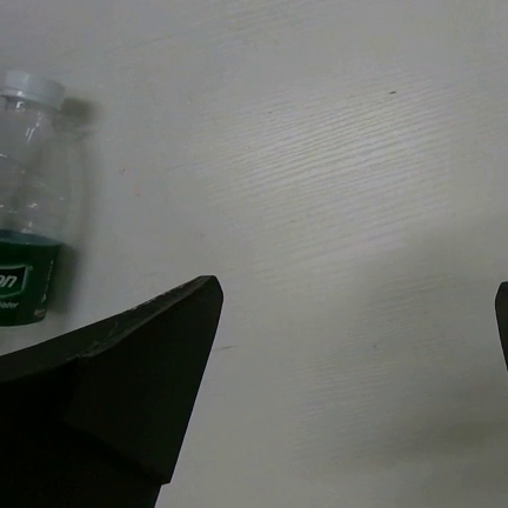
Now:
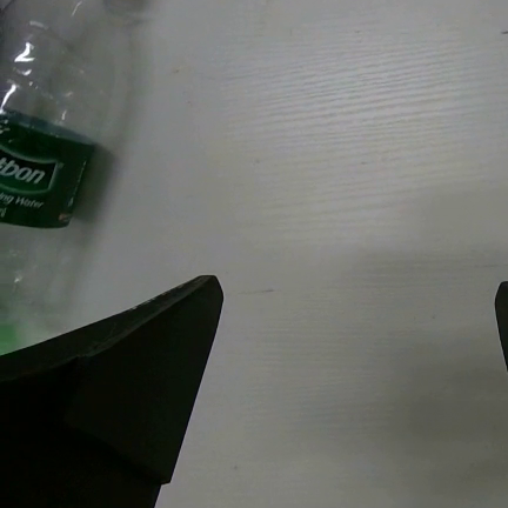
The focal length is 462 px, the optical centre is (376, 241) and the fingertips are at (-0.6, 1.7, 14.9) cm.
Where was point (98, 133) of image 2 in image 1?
[61, 234]
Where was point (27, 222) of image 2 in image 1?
[5, 322]
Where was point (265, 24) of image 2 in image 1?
[193, 118]
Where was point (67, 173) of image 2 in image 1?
[37, 274]
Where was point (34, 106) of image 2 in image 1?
[2, 221]
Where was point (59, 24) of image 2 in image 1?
[16, 151]
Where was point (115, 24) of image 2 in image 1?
[66, 140]
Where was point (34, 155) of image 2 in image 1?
[6, 263]
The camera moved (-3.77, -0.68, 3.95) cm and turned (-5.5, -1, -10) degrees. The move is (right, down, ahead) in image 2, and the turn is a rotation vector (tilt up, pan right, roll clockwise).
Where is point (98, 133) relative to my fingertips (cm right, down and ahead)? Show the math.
In image 1: (61, 234)
Lens distortion: small
With the camera's turn undone = (61, 234) rotated by (5.5, 1, 10) degrees = (79, 136)
Disparity in x = 79 − 98 = -19 px
Pixels from centre = 79 − 376 = -297 px
Depth = (focal length × move right − pixels from centre × move ahead) / disparity = (462 × (-3.77) − (-297) × 3.95) / (-19) = (-1741.74 − (-1173.15)) / (-19) = -568.59 / (-19) = 29.9 cm
Right of the camera ≈ -18.2 cm
Down from the camera ≈ -7.1 cm
From the fingertips = (right, down, depth) − fingertips = (-18.2, -7.1, 29.9) − (-0.6, 1.7, 14.9) = (-17.6, -8.8, 15.0) cm
Between the fingers? no
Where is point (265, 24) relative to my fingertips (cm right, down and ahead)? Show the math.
In image 1: (193, 118)
Lens distortion: small
With the camera's turn undone = (193, 118) rotated by (5.5, 1, 10) degrees = (225, 40)
Disparity in x = 225 − 265 = -40 px
Pixels from centre = 225 − 376 = -151 px
Depth = (focal length × move right − pixels from centre × move ahead) / disparity = (462 × (-3.77) − (-151) × 3.95) / (-40) = (-1741.74 − (-596.45)) / (-40) = -1145.29 / (-40) = 28.6 cm
Right of the camera = (x − centre x) × depth / focal length = (265 − 376) × 28.6 / 462 = -6.9 cm
Down from the camera = (y − centre y) × depth / focal length = (24 − 241) × 28.6 / 462 = -13.4 cm
From the fingertips = (right, down, depth) − fingertips = (-6.9, -13.4, 28.6) − (-0.6, 1.7, 14.9) = (-6.3, -15.1, 13.7) cm
Between the fingers? no
